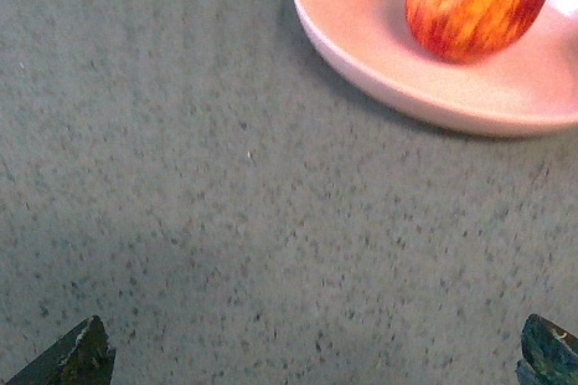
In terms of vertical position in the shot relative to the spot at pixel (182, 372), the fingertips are further up.
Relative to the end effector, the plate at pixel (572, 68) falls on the right.
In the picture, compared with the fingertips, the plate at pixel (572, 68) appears higher.
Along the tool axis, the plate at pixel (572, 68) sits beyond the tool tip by 21.6 centimetres.
